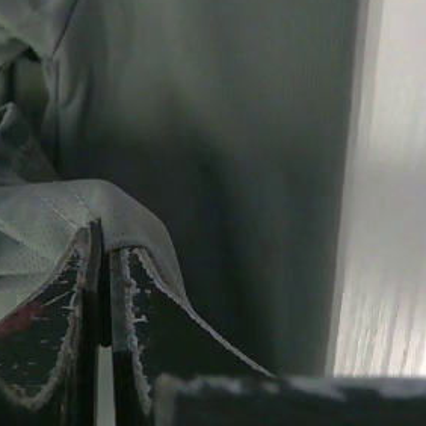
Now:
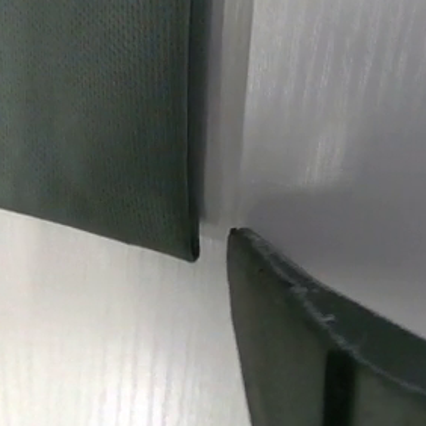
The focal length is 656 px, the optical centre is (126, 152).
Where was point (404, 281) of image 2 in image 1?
out of view
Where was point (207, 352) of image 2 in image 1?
out of view
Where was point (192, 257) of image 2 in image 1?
out of view
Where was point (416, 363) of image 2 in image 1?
on the gripper
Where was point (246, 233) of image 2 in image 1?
on the gripper
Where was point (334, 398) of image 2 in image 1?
on the gripper
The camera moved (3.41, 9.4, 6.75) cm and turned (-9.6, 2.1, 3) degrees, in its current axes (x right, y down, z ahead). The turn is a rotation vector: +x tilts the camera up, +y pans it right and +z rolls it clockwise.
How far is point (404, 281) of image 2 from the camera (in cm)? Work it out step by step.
In image 1: out of view, so can't triangulate
Depth by eye: about 13.2 cm
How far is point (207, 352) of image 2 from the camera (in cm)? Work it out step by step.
In image 1: out of view, so can't triangulate
Depth by eye: about 16.4 cm
